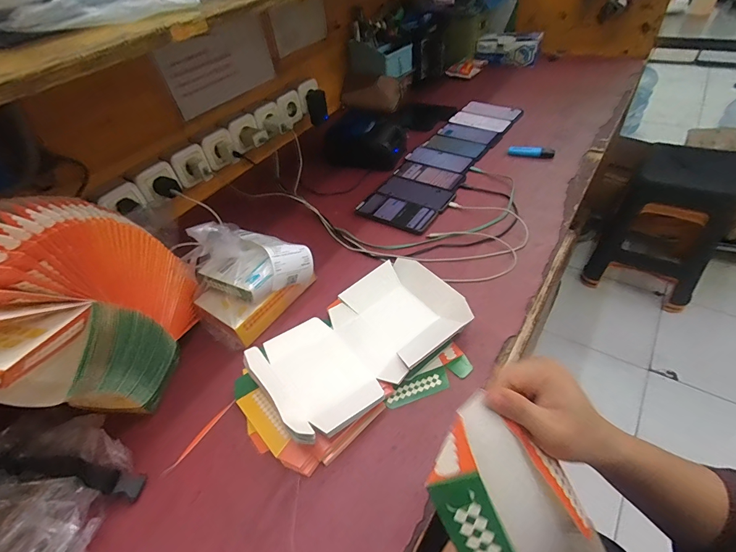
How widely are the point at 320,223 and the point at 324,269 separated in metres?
0.141

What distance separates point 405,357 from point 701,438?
1422 millimetres

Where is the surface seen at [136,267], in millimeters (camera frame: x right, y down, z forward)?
(-312, -12, 497)

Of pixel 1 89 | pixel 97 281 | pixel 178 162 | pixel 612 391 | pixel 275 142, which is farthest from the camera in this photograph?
pixel 612 391

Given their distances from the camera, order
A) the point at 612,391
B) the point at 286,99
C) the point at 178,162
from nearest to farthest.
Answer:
the point at 178,162
the point at 286,99
the point at 612,391

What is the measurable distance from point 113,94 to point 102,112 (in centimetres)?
4.5

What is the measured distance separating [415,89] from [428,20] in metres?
0.227

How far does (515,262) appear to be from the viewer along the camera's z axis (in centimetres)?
67.1

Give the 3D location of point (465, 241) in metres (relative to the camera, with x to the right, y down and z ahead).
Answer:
(0.186, -0.066, 0.706)

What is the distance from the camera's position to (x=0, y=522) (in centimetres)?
41.8

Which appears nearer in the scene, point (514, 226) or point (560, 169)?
point (514, 226)

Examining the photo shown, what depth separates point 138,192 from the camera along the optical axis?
772mm

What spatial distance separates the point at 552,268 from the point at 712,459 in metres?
1.261

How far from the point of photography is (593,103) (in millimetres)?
1030

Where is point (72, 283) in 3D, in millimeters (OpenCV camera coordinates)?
(-324, 8, 405)

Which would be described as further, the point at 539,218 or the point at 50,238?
the point at 539,218

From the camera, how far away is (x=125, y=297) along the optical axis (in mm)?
482

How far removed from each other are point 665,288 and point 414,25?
54.58 inches

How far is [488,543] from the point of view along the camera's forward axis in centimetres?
23.5

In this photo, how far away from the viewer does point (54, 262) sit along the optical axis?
1.250 ft

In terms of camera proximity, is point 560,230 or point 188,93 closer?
point 560,230

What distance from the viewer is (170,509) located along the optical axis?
0.459 m

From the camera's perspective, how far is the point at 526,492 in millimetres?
271
